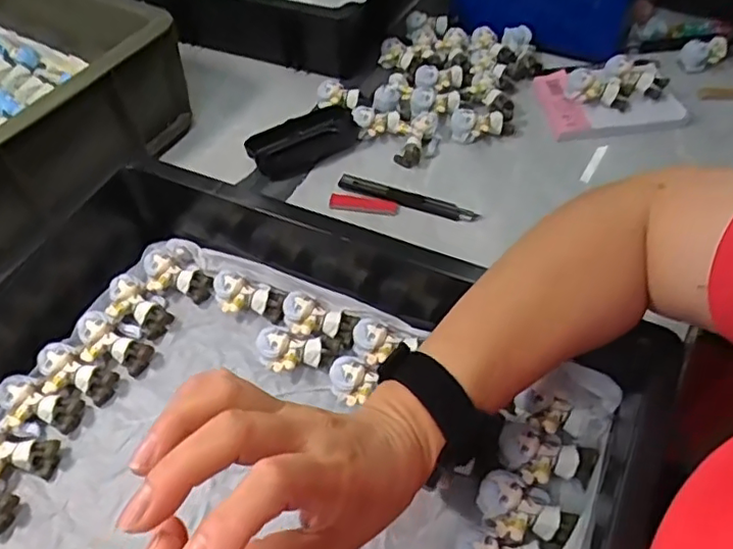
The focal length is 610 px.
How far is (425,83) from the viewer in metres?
0.626

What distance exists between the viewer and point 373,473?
264 millimetres

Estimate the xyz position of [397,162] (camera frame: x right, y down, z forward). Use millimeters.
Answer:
(30, -109, 590)

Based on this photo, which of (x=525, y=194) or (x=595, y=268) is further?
(x=525, y=194)

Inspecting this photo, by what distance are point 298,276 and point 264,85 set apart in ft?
0.891

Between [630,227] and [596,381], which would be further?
[596,381]

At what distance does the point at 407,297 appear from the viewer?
0.480 m

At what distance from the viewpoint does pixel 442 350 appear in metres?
0.322

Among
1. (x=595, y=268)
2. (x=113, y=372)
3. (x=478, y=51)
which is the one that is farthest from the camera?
(x=478, y=51)

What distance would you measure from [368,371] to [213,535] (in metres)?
0.246

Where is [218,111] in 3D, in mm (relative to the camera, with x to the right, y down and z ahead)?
(-160, -177, 657)

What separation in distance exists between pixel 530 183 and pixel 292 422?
39.2 cm

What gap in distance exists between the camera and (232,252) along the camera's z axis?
524mm

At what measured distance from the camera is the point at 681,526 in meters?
0.239

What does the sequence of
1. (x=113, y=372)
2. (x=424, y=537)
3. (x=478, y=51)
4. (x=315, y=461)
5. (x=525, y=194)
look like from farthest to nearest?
(x=478, y=51) > (x=525, y=194) > (x=113, y=372) > (x=424, y=537) > (x=315, y=461)

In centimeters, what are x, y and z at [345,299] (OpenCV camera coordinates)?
(-1.7, 2.0, 48.7)

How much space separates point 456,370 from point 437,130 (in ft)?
1.112

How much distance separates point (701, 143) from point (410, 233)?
0.281 metres

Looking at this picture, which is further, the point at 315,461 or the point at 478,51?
the point at 478,51

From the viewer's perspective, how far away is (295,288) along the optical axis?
504mm

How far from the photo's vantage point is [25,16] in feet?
2.323

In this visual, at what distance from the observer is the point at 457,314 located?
0.328 metres

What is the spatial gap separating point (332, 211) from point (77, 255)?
8.98 inches
